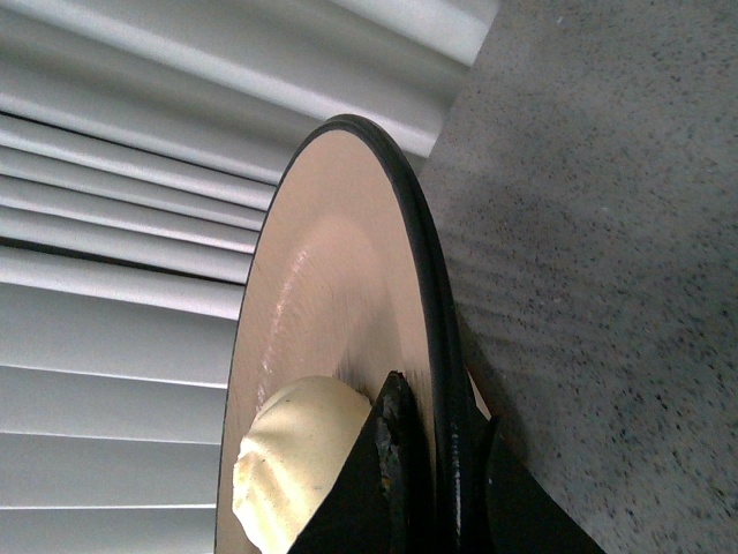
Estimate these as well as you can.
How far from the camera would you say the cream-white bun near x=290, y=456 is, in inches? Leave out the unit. 5.0
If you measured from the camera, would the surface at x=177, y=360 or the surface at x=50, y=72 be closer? surface at x=50, y=72
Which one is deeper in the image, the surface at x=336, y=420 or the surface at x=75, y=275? surface at x=75, y=275
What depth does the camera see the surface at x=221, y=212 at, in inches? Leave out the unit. 17.0
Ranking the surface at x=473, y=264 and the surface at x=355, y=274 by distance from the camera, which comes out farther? surface at x=473, y=264
